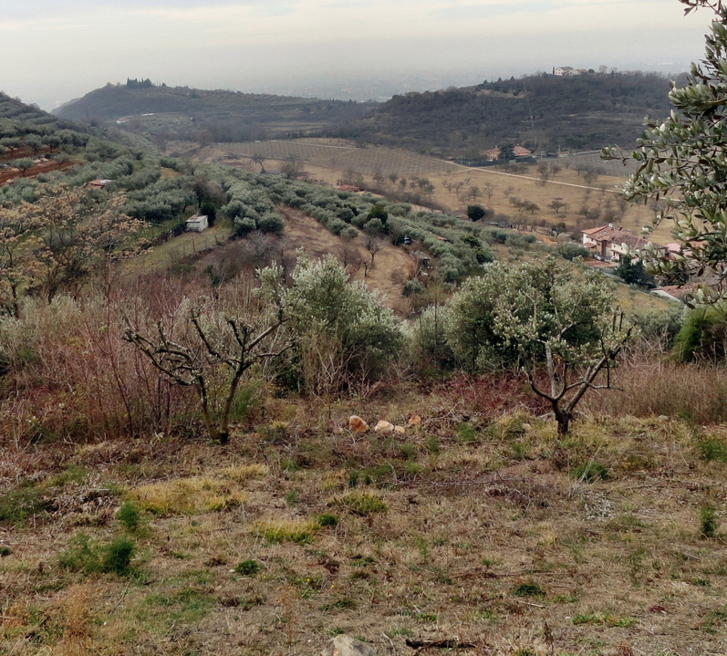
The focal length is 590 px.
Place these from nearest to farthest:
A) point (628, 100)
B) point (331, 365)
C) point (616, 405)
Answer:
point (616, 405) < point (331, 365) < point (628, 100)

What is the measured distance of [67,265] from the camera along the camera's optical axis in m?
20.5

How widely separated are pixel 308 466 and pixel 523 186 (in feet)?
211

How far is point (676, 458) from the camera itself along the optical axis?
8.26 m

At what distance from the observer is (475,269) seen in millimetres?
32175

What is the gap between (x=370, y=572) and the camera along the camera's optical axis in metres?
5.31

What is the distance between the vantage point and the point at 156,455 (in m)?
8.38

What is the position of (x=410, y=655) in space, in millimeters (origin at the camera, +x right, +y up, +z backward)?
(284, -2012, -3854)

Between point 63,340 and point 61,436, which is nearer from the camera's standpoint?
point 61,436

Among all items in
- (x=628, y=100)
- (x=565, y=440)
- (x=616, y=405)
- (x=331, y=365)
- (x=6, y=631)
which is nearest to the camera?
(x=6, y=631)

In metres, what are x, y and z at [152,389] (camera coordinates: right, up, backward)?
(-3.38, -0.96, -9.40)

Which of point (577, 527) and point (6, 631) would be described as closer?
point (6, 631)

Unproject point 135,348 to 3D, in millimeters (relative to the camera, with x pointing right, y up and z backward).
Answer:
(-3651, -305, -9321)

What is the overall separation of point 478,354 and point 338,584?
10.4 m

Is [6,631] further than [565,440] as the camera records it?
No

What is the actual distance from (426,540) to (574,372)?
8854 mm

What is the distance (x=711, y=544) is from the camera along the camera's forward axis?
5881 millimetres

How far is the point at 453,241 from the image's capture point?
3922 cm

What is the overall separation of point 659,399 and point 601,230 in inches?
1478

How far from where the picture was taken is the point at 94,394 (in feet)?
30.2

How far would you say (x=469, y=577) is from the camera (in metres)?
5.21

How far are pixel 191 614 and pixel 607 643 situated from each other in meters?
2.89

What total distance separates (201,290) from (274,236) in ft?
70.3
